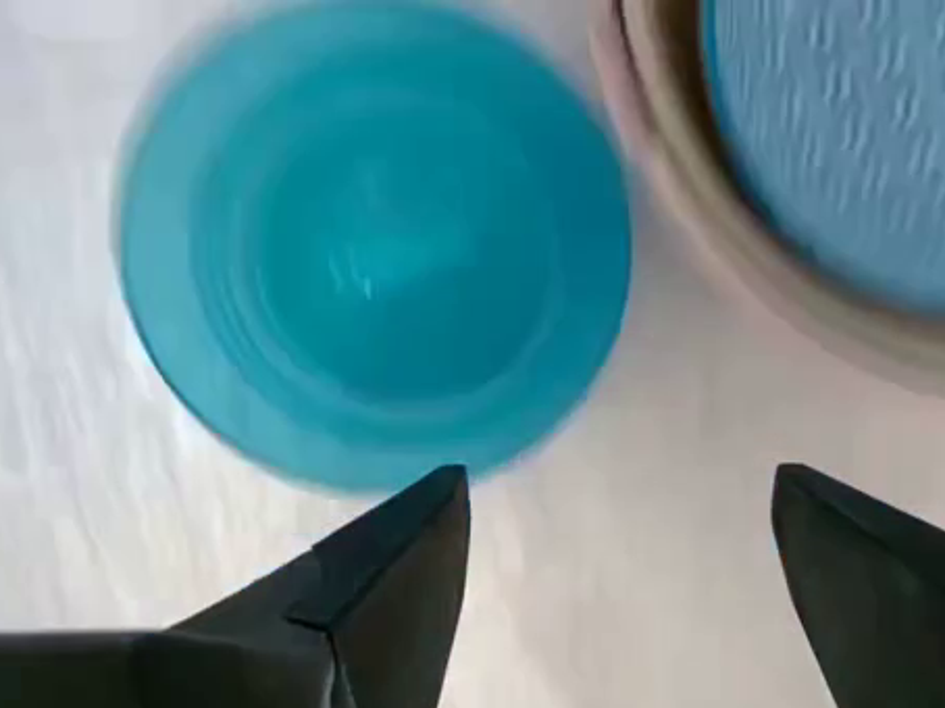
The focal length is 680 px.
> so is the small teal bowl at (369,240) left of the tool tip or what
Yes
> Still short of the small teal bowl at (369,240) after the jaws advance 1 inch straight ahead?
Yes
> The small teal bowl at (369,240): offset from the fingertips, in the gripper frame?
Left 60 mm, then up 30 mm, then forward 81 mm
